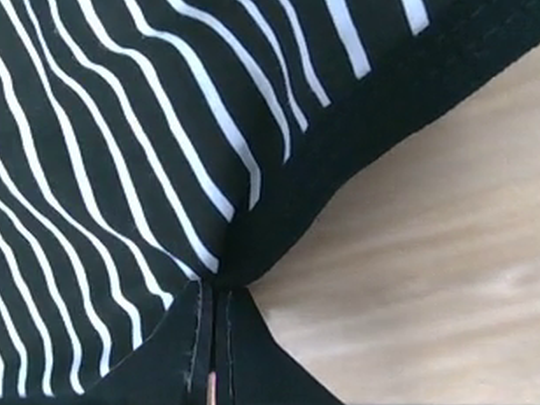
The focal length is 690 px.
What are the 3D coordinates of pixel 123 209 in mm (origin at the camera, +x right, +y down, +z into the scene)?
(-33, 2, 154)

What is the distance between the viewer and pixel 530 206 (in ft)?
0.41

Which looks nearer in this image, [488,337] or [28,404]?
[28,404]

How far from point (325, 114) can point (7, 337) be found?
109mm

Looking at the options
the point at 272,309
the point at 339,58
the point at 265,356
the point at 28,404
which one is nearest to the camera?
the point at 28,404

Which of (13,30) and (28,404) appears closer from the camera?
(28,404)

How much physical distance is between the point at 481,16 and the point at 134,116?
0.232 feet

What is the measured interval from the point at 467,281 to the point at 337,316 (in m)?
0.03

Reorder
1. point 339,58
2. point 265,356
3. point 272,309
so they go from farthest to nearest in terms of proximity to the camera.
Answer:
point 272,309 > point 339,58 > point 265,356

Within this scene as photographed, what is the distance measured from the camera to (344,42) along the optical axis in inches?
5.04

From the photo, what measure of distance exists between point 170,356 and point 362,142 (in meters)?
0.06

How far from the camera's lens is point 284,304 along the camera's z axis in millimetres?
150

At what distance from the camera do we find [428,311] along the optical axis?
0.14 m

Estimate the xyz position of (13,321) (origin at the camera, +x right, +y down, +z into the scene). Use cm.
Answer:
(-6.9, 3.2, 17.9)

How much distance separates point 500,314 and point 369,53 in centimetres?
5.6

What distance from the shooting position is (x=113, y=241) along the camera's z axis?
15.8 cm

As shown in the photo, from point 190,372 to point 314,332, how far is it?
6.3 cm

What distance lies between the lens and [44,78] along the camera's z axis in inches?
5.85

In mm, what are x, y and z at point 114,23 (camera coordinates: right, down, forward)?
(-32, -36, 138)

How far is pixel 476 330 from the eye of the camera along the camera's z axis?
139 mm

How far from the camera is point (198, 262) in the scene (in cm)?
15.1

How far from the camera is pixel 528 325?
5.30 inches

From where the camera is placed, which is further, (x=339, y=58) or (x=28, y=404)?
(x=339, y=58)
